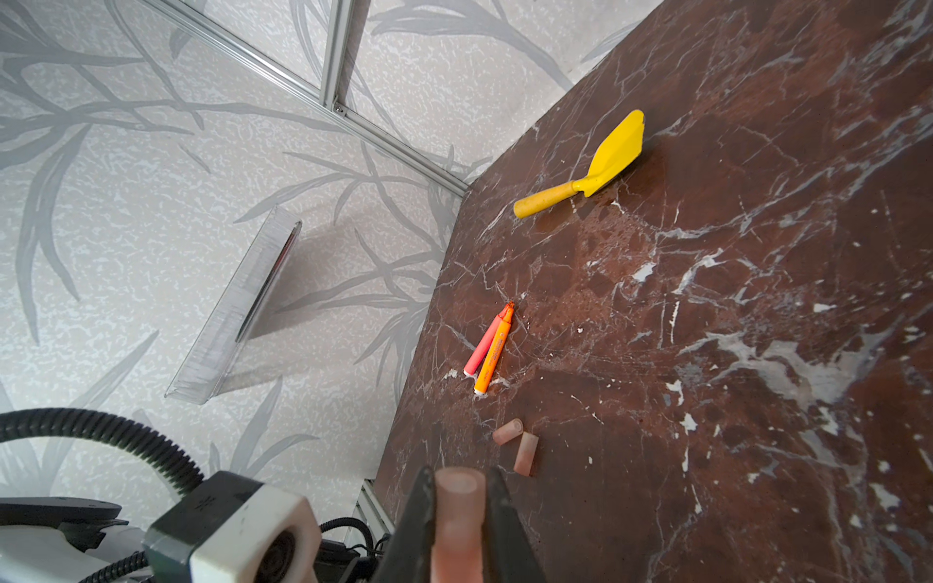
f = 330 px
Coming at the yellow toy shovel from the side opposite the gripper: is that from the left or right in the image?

Right.

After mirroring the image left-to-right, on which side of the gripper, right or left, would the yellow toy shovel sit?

Left.

